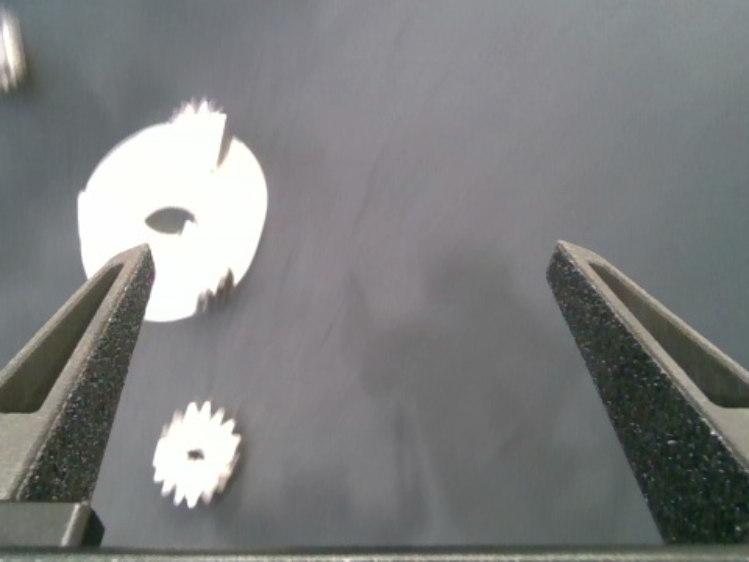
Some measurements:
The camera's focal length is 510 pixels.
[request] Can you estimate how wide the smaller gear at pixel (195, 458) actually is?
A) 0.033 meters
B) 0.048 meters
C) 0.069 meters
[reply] B)
